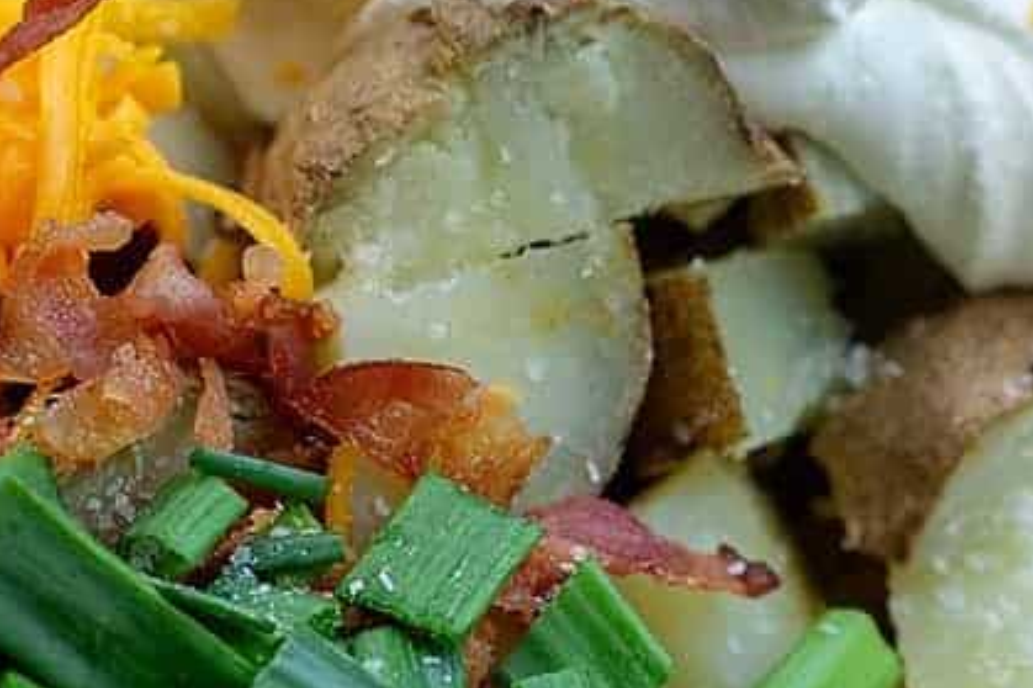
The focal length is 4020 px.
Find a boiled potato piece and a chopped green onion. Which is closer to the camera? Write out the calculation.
Boiled potato piece: at (506, 134), depth ≈ 32.5 cm
Chopped green onion: at (85, 617), depth ≈ 28.2 cm
Compare the depths: 28.2 < 32.5
Closer to the camera: chopped green onion
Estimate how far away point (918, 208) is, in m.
0.34
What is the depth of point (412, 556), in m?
0.29
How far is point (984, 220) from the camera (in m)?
0.34
